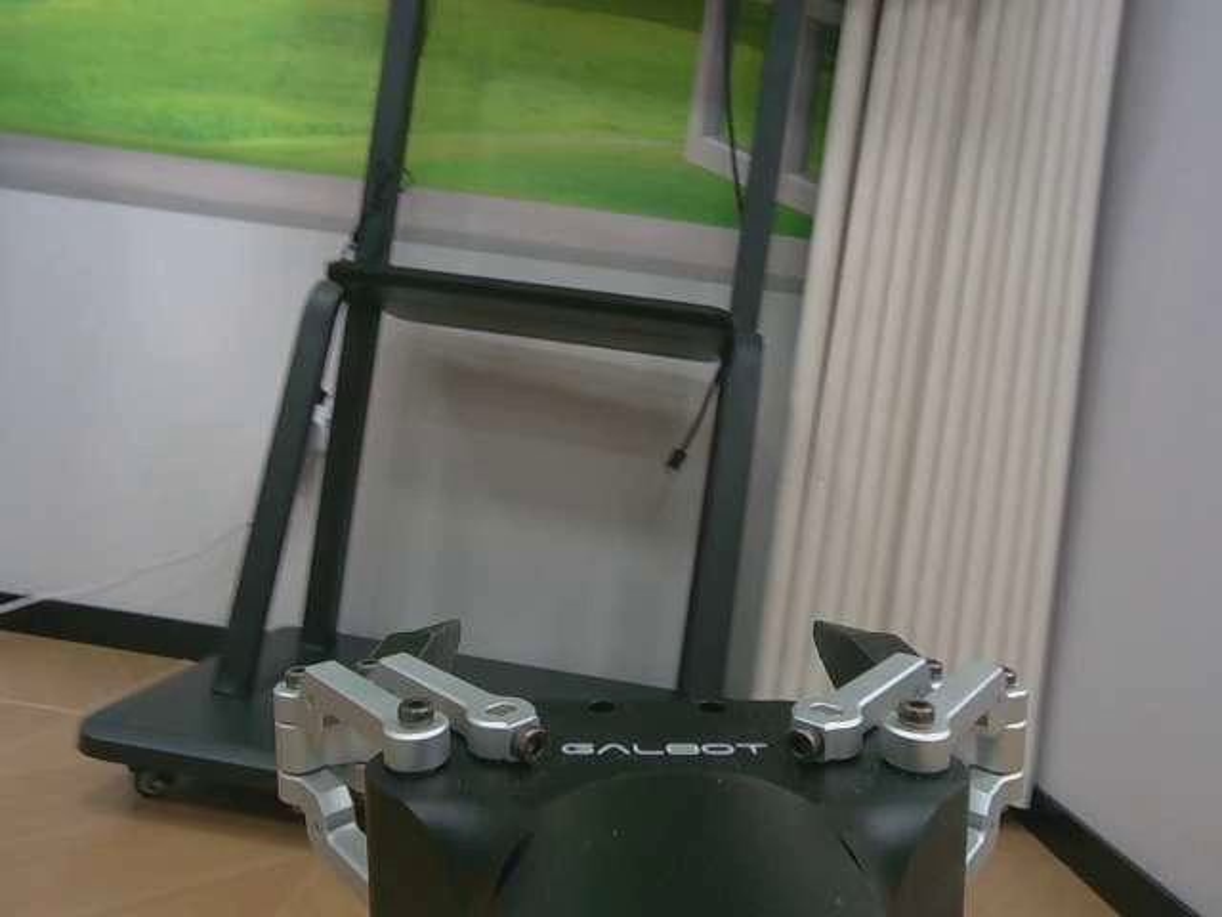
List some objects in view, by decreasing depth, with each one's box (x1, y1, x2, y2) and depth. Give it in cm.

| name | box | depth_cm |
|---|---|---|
| green landscape picture | [0, 0, 769, 227] | 114.0 |
| beige curtain | [754, 0, 1123, 697] | 98.1 |
| black rolling TV stand | [80, 0, 804, 791] | 76.6 |

